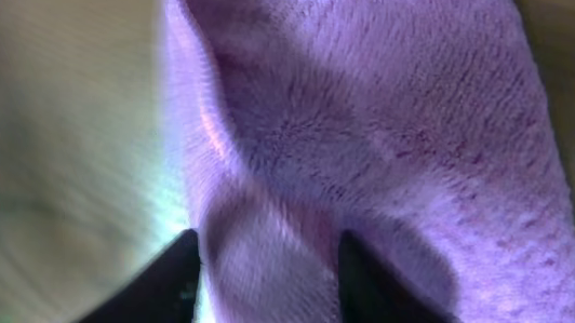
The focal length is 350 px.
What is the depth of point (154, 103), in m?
0.179
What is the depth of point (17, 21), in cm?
19.5
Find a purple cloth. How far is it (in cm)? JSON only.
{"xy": [359, 119], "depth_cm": 13.7}
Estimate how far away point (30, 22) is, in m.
0.192
